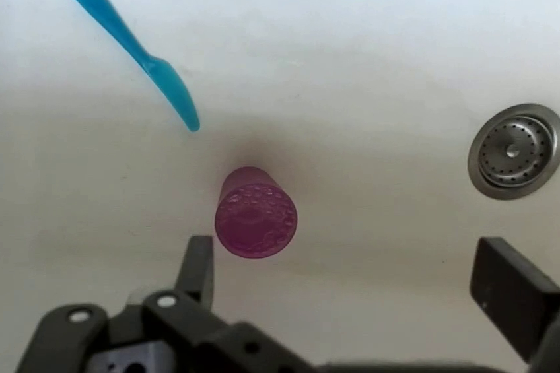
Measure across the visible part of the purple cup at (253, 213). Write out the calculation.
True size ≈ 7.5 cm
Opposite edges: (218, 205), (296, 223)
Size in pixels = √((296 - 218)² + (223 - 205)²) = 80 px
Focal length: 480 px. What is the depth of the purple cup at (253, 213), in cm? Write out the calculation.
Distance from the camera = focal length · true size / size in pixels = 480 · 7.5 / 80 = 45.0 cm
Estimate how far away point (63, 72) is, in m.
0.454
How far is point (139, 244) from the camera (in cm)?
53.4
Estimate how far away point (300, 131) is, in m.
0.500
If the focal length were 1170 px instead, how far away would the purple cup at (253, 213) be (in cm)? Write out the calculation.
Distance from the camera = focal length · true size / size in pixels = 1170 · 7.5 / 80 = 109.7 cm
